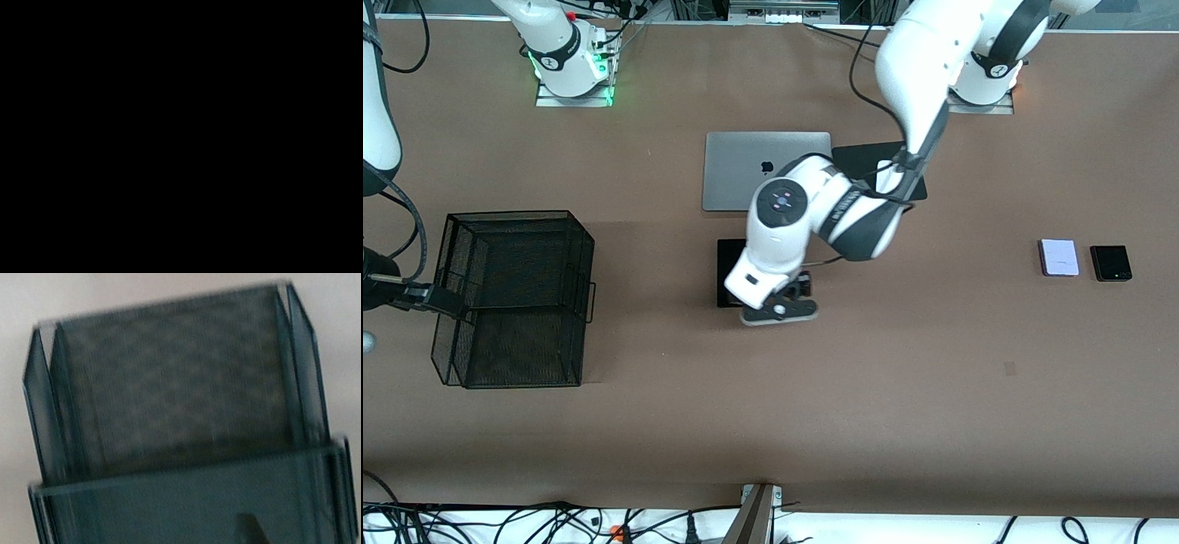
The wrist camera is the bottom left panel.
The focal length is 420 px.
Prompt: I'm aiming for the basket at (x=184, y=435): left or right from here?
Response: right

